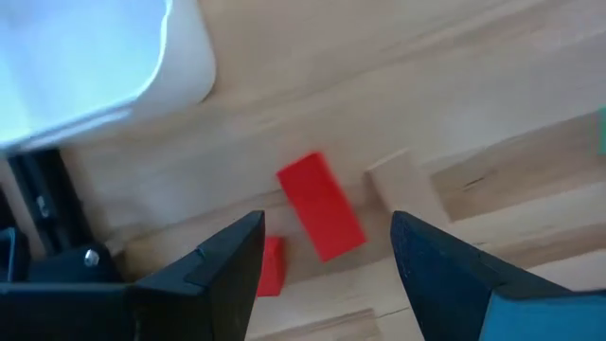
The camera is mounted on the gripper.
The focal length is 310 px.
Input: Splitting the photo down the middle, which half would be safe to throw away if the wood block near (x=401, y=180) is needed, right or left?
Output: left
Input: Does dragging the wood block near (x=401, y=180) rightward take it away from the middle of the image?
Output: yes
